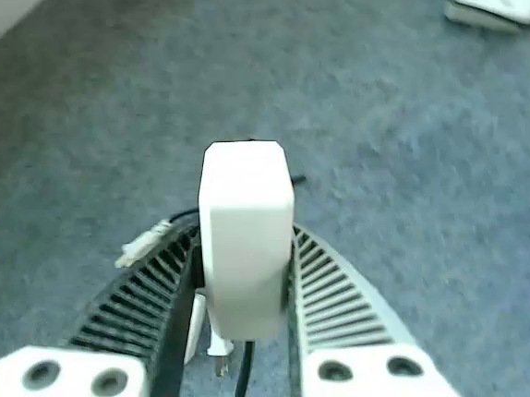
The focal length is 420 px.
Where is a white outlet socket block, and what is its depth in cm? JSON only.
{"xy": [246, 231], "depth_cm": 10.8}
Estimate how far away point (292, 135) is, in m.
0.31
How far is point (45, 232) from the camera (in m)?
0.36
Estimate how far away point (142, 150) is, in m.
0.34
